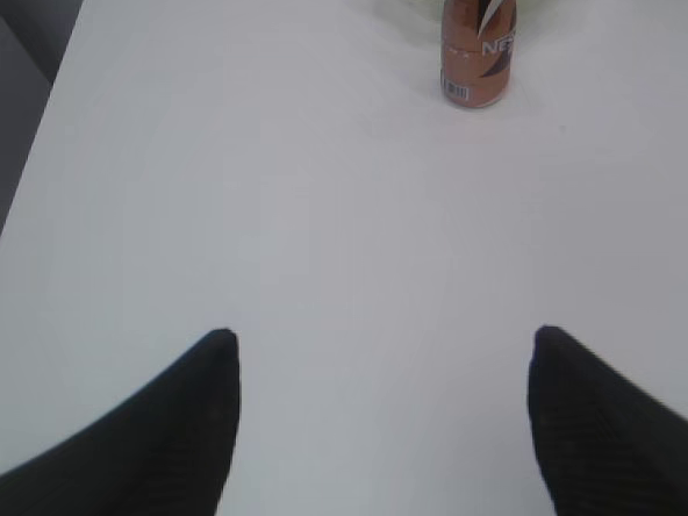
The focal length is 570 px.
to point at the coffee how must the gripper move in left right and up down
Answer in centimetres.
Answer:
right by 7.4 / up by 3.6
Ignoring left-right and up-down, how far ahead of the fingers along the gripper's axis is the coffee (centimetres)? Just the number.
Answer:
34.7
